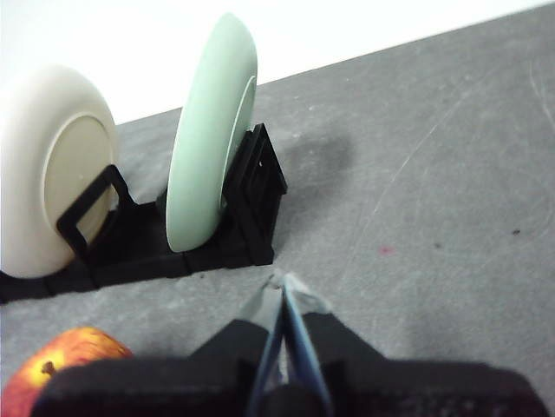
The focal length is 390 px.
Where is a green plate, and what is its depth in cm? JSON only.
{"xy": [214, 121], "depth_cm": 25.0}
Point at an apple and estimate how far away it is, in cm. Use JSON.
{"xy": [81, 345], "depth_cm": 22.3}
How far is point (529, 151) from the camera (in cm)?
33.7
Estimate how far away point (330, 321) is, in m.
0.096
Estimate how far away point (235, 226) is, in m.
0.319
